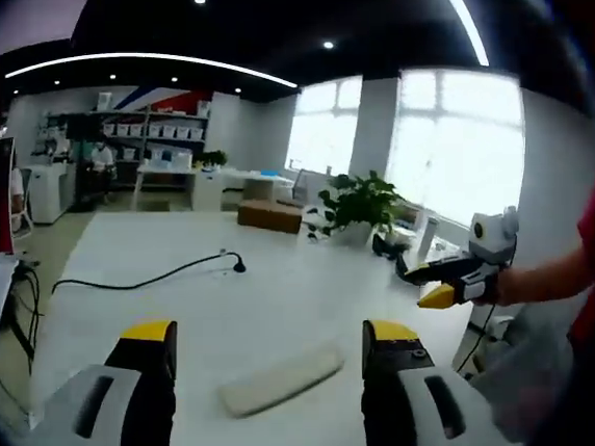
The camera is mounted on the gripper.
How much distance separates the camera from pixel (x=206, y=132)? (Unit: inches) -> I'd estimate 194.5 inches.
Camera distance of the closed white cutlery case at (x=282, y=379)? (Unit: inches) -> About 11.4 inches from the camera.
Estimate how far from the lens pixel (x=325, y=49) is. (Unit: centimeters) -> About 278.9 centimeters.
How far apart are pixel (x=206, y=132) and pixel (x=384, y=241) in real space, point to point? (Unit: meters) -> Around 5.336 meters, point to point.
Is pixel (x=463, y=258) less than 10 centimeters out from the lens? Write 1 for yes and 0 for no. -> 0
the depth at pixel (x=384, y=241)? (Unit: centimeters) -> 103.0 centimeters from the camera.
